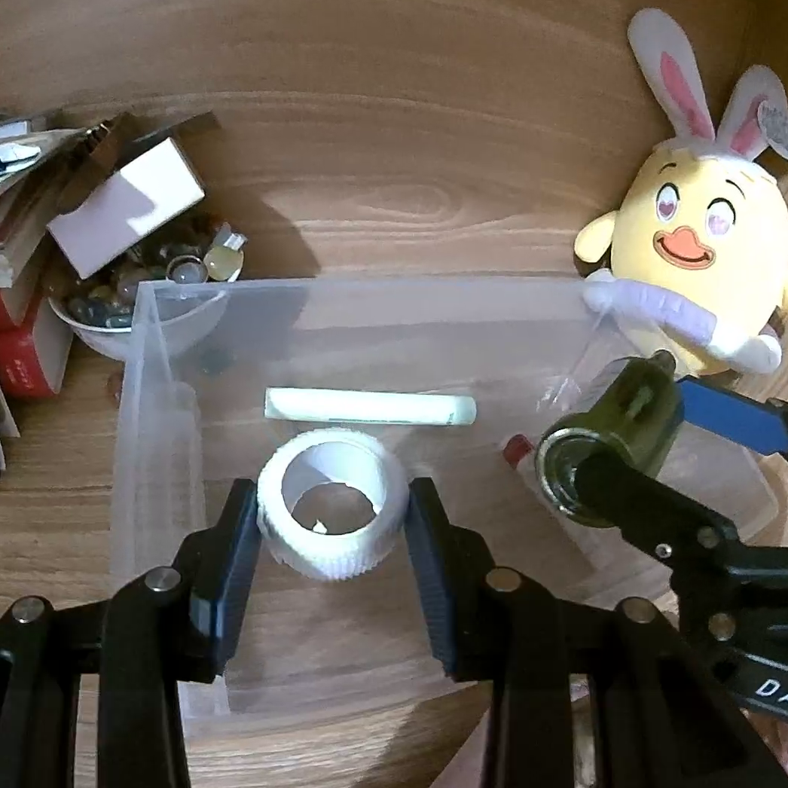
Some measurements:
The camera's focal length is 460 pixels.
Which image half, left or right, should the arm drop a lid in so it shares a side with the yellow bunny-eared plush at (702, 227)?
right
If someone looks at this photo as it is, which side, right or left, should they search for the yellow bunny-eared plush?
right
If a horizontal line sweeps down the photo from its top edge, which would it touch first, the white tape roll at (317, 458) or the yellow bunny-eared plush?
the yellow bunny-eared plush
